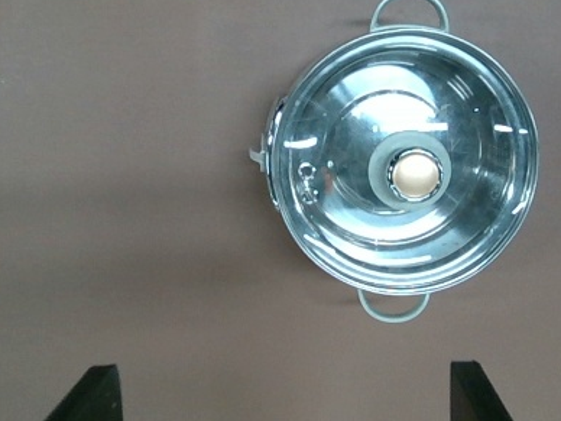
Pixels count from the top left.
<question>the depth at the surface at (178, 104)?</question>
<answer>~62.4 cm</answer>
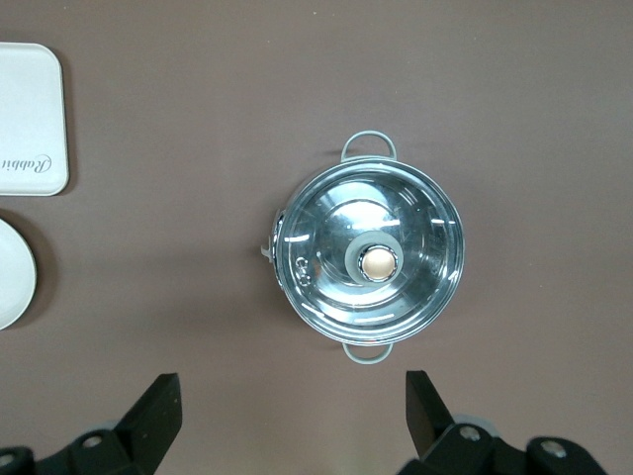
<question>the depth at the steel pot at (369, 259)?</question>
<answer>~44.0 cm</answer>
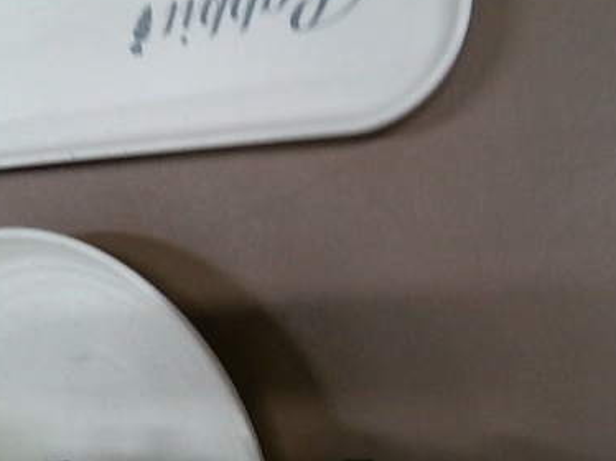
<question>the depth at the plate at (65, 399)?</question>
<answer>~22.3 cm</answer>
